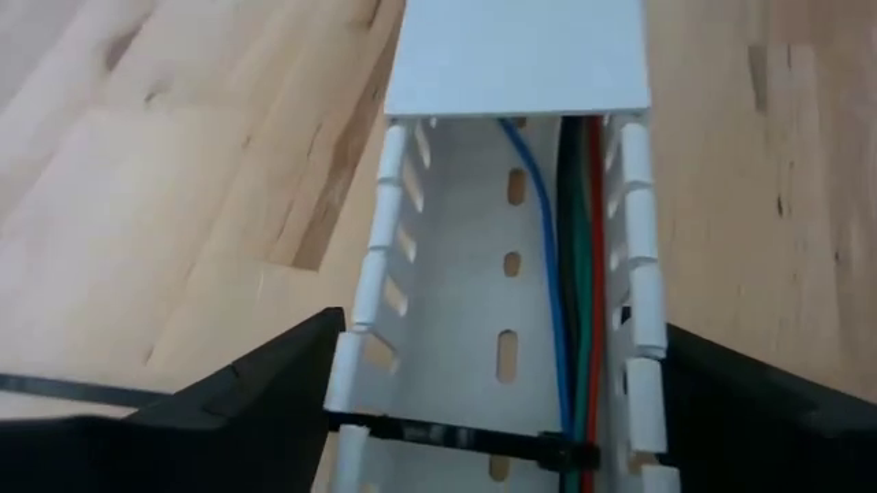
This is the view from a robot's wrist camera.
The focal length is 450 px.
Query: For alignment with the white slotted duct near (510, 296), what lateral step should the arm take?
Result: Should be 0.8cm to the right.
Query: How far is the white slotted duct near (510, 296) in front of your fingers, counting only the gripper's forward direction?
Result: 0.9cm from the fingertips.
